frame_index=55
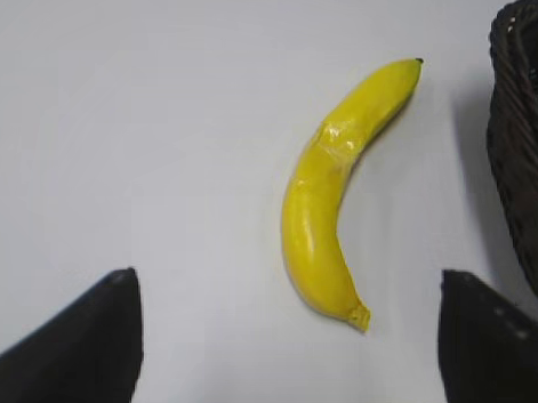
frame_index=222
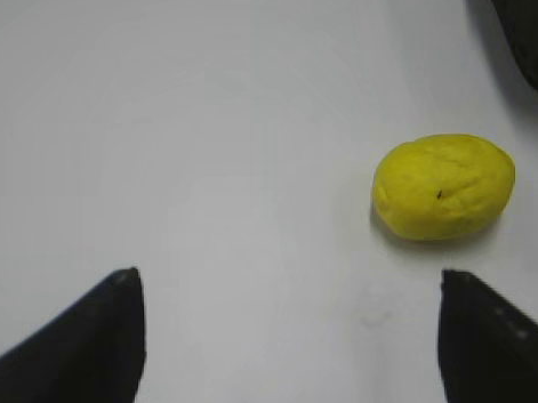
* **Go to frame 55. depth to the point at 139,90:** 0.391 m.
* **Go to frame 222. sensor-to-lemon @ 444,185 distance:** 0.311 m.
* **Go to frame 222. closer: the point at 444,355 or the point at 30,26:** The point at 444,355.
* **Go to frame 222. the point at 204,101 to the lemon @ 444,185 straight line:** 0.186 m.
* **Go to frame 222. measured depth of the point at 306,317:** 0.339 m.
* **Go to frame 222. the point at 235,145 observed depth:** 0.390 m.
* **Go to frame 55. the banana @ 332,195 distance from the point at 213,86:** 0.121 m.
